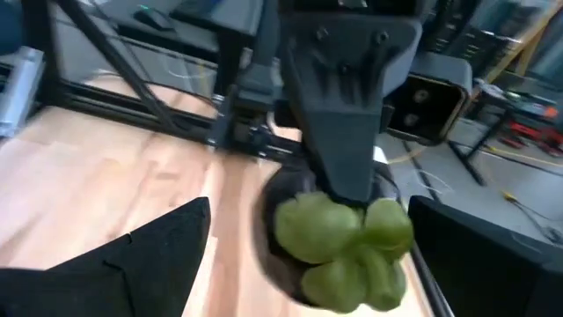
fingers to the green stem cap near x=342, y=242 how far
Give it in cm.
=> about 1.6cm
